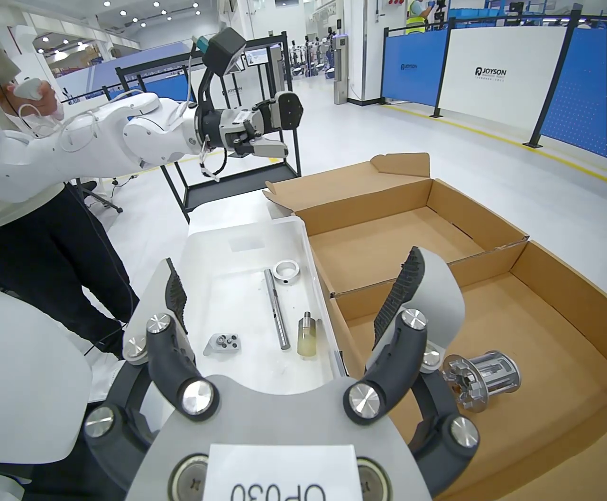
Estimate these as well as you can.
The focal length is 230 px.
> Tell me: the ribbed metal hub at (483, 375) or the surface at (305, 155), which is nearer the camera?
Going with the ribbed metal hub at (483, 375).
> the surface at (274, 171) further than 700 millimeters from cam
Yes
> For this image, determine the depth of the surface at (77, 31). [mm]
3798 millimeters from the camera.
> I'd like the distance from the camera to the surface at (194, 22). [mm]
Close to 4273 millimeters.
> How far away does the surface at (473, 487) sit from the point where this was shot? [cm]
It's 18.7 centimeters away.
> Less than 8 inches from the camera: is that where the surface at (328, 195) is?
No
